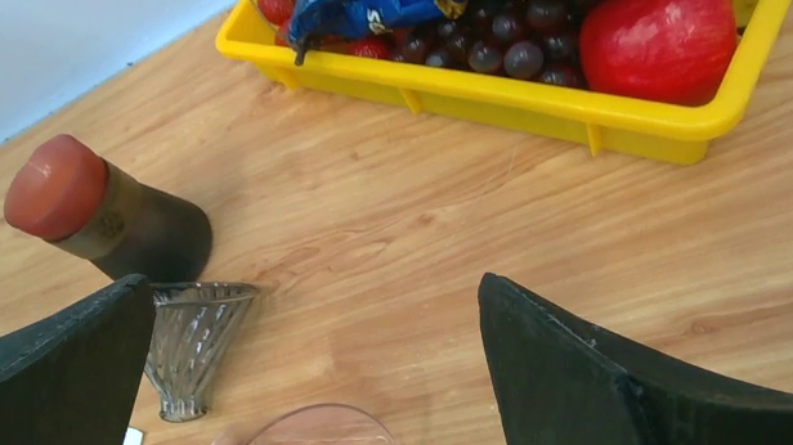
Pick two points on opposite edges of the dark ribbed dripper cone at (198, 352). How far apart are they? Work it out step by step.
Real span ≈ 9.3 cm
Edges: (192, 419), (205, 282)
Apparent span = √((205 − 192)² + (419 − 282)²) = 138 px
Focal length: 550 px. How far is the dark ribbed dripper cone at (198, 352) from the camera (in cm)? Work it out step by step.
Depth = focal length × real span ÷ apparent span = 550 × 9.3 ÷ 138 = 37.1 cm
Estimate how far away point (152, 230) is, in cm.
40.4
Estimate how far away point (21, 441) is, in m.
0.084
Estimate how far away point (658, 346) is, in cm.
26.9
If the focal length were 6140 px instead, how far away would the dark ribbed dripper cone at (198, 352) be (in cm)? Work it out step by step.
Depth = focal length × real span ÷ apparent span = 6140 × 9.3 ÷ 138 = 413.8 cm
